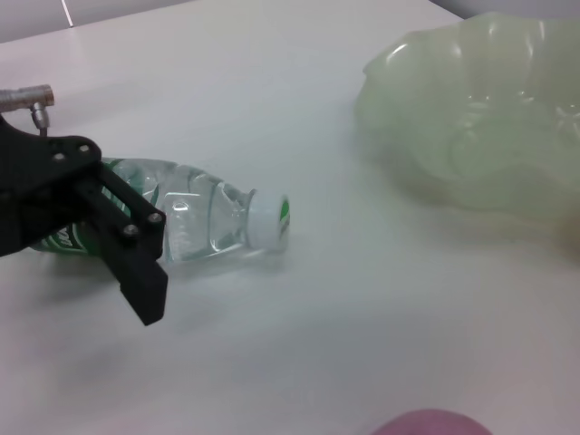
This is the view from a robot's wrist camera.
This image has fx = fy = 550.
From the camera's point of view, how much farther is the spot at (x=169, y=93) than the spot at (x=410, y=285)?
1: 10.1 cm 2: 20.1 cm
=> 2
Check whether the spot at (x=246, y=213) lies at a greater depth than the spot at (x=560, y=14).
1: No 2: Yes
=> 1
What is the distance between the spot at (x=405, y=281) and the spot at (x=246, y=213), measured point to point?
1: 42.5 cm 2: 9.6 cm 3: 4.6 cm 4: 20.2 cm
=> 2
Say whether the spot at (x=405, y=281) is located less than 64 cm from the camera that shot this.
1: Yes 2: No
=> 1
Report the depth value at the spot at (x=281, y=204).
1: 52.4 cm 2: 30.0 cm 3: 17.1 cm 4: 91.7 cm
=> 2
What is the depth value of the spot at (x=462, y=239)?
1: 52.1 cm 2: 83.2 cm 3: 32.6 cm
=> 3
